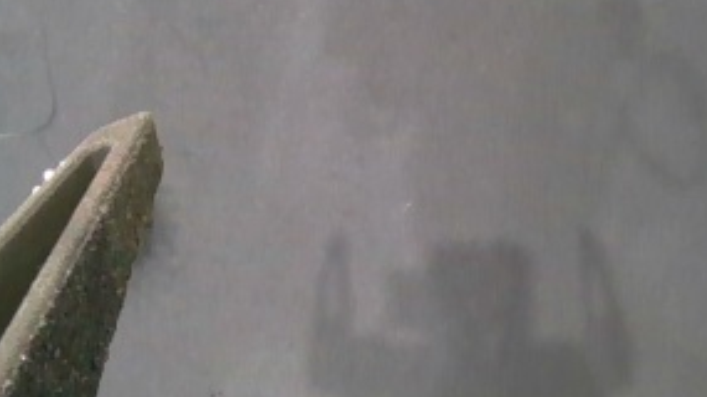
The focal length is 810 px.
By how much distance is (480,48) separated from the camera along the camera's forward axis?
0.344 meters

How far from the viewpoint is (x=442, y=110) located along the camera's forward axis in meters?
0.344

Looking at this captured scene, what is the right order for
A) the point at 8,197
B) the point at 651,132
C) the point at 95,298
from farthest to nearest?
1. the point at 8,197
2. the point at 651,132
3. the point at 95,298

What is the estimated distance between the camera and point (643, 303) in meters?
0.332

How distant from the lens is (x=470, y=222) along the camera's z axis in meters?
0.341

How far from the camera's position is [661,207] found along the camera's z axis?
33.3cm

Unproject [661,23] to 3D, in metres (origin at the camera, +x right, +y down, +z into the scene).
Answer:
(0.132, -0.075, 0.336)

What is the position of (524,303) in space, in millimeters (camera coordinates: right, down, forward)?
(72, 44, 337)

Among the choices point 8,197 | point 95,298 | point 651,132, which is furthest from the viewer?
point 8,197

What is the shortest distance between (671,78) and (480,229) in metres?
0.104

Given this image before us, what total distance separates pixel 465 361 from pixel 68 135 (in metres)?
0.199

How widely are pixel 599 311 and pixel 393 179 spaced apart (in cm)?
10.3

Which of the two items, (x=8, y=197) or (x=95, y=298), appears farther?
(x=8, y=197)

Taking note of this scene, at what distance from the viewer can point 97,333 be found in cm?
10.3

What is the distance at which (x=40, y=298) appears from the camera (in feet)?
0.288

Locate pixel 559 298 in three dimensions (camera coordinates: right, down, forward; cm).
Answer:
(8.7, 4.2, 33.6)

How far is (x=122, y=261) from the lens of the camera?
0.112 m

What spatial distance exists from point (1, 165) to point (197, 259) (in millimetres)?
98

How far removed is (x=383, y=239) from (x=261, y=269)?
54mm

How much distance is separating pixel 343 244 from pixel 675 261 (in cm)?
14.0

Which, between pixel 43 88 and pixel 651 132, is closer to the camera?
pixel 651 132

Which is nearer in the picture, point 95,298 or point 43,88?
point 95,298

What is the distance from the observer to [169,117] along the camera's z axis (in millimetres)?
356
